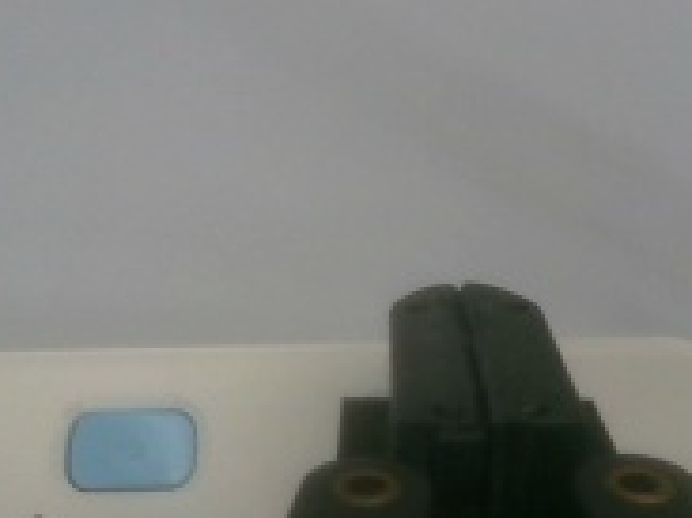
Query: Between the spot at pixel (376, 470) and the strip at (206, 391), which is further from where the shot was taken? Tell me briefly.
Result: The strip at (206, 391) is deeper.
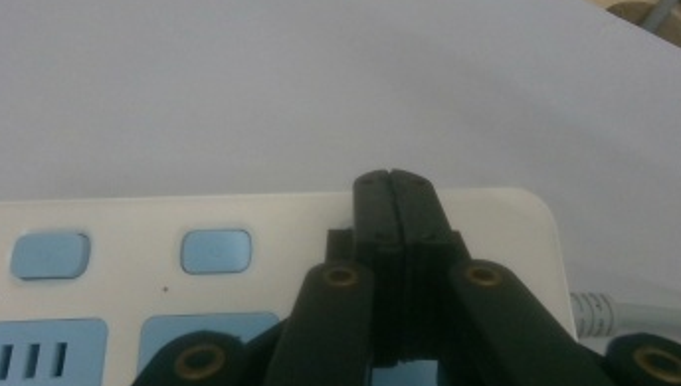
Query: Between the spot at pixel (64, 155) and the power strip at (258, 238), which is further from where the shot was taken? Tell me briefly.
Result: The spot at pixel (64, 155) is deeper.
